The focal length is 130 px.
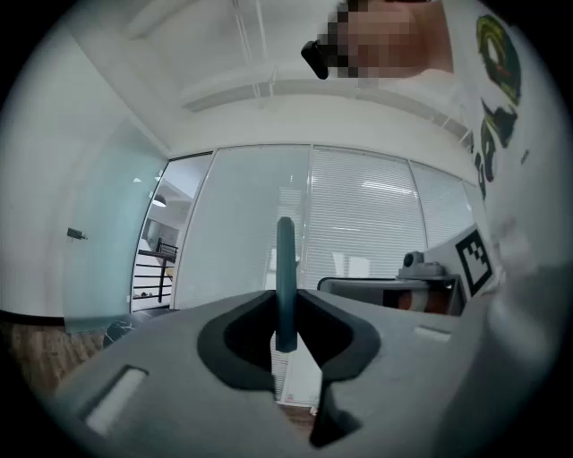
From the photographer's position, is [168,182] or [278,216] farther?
[168,182]

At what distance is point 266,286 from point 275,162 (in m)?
1.151

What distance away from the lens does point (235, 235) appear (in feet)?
3.611

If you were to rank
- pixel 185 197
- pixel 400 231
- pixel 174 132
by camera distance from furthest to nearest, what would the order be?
pixel 185 197 > pixel 174 132 > pixel 400 231

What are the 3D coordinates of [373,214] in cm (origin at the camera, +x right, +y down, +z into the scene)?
(75.3, -10.4, 101.8)

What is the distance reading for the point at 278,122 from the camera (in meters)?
1.388

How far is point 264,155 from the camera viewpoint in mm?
1327

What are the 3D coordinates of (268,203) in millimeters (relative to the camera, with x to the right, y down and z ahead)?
(-146, -200, 1150)

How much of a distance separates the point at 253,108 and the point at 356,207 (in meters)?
2.015

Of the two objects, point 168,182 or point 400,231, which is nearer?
point 400,231

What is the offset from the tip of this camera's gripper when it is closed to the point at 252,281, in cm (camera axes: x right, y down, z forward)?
(-26.1, 37.0, 86.6)

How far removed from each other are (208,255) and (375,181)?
1.682 metres

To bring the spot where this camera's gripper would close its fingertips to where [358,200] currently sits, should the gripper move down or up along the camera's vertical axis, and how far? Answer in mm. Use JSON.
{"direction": "up", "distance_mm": 276}

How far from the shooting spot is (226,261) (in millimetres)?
1043

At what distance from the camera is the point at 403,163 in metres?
1.127

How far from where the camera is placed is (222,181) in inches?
50.97

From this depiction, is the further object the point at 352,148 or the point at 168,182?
the point at 168,182

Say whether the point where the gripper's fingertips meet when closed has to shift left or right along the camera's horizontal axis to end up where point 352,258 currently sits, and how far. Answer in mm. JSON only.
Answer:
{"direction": "right", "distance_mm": 503}

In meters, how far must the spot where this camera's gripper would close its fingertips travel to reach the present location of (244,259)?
1.001

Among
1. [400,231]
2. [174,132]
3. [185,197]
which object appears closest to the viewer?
[400,231]

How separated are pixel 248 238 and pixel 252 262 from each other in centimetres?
20.1

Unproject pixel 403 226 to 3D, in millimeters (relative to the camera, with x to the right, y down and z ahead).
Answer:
(1033, 3, 952)

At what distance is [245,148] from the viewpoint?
1398 millimetres

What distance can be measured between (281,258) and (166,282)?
346.1 centimetres

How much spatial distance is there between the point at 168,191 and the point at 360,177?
345.2 centimetres

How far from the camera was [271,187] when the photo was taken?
3.922ft

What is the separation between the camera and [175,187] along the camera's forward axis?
2196mm
